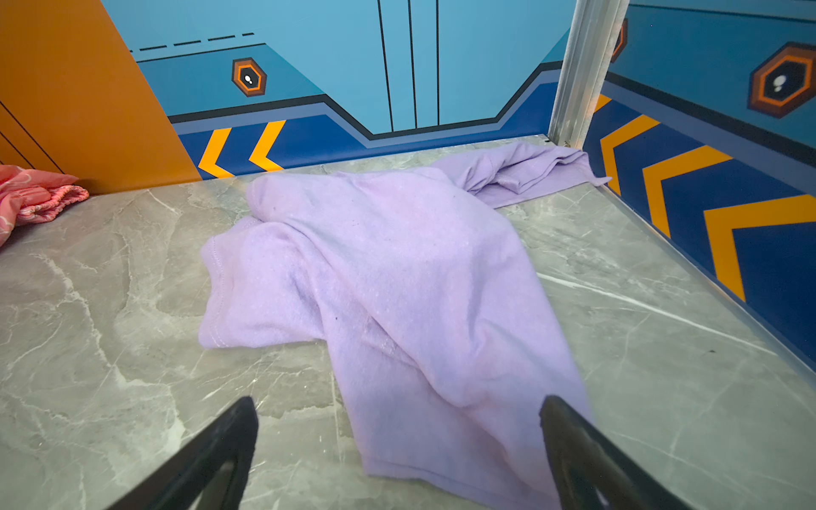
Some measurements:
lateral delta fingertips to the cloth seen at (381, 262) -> Probably 1.0 cm left.
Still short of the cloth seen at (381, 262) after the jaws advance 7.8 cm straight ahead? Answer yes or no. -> yes
